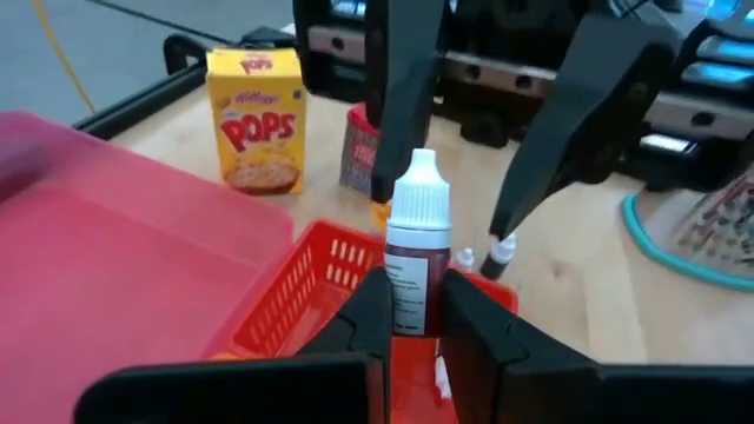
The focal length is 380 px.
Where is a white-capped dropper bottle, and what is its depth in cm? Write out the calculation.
Location: (417, 247)
Edge pixels: (411, 334), (425, 150)
Size in the image = √((425 − 411)² + (334 − 150)²) = 185 px
Physical size ≈ 4.7 cm
Depth = focal length × physical size / size in the image = 380 × 4.7 / 185 = 9.7 cm
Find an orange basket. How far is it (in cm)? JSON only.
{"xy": [318, 276], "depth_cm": 29.0}
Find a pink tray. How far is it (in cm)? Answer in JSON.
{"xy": [139, 247], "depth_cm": 29.7}
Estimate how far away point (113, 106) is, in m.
0.39
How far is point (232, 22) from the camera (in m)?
2.80
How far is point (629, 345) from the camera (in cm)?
30.7
